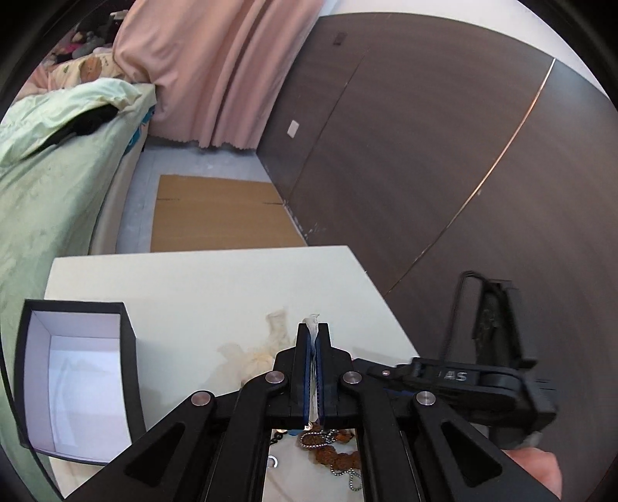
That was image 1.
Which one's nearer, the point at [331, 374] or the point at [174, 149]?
The point at [331, 374].

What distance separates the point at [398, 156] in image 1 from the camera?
67.2 cm.

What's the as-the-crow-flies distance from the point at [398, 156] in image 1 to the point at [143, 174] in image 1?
121.1 cm.

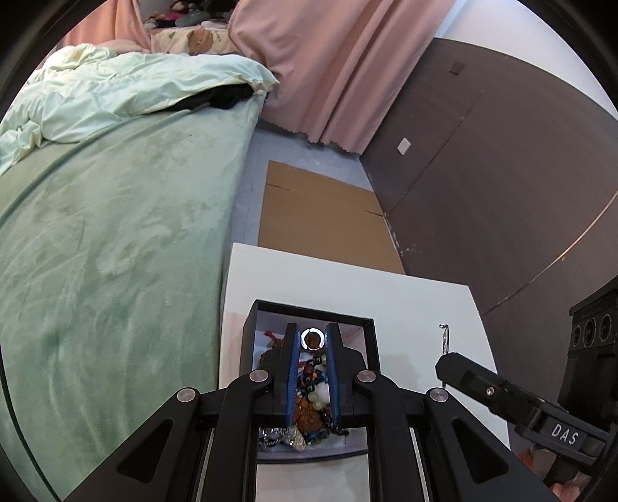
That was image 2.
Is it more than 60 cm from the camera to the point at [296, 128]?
Yes.

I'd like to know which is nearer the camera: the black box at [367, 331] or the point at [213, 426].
The point at [213, 426].

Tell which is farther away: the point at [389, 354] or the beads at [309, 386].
The point at [389, 354].

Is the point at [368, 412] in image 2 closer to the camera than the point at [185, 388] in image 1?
Yes.

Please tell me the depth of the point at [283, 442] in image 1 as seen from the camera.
16.4 cm.

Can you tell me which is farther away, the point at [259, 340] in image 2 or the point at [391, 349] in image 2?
The point at [391, 349] in image 2.

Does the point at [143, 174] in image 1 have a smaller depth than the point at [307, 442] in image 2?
No.

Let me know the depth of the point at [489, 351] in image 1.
13.8 cm.

